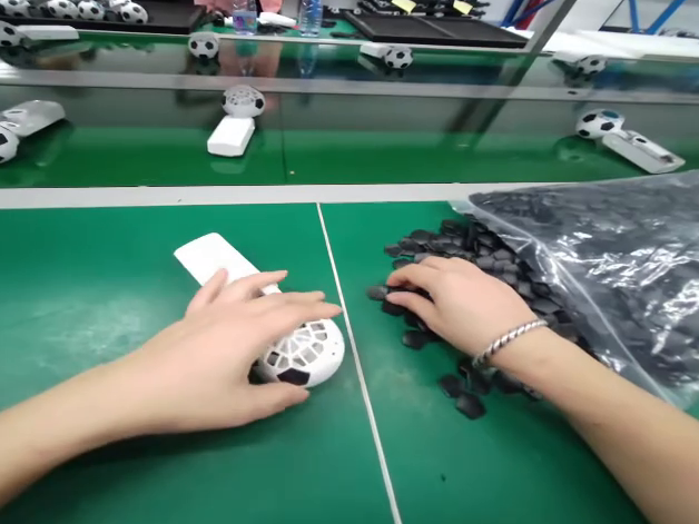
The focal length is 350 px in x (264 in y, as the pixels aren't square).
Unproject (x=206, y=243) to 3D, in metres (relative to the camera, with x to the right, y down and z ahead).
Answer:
(-0.124, -0.021, 0.292)

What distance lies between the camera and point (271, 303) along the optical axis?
236 mm

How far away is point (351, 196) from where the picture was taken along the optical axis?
0.403 m

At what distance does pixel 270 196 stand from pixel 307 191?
0.153 ft

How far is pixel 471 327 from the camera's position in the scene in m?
0.254

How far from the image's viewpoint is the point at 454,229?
1.314 ft

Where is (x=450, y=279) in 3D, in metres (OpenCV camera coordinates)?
(0.070, 0.014, 0.264)

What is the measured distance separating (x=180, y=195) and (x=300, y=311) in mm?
243

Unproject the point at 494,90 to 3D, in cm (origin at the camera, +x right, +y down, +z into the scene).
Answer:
(83.4, -129.3, 186.7)

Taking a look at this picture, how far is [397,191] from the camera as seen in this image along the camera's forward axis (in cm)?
42.2

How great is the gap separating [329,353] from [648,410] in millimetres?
176

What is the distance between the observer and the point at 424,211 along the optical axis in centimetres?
40.0

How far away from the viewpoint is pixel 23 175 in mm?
382

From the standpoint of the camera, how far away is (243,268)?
0.920ft

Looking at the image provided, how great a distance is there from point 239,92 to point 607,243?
1.647 feet

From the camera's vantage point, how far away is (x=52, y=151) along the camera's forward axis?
16.44 inches
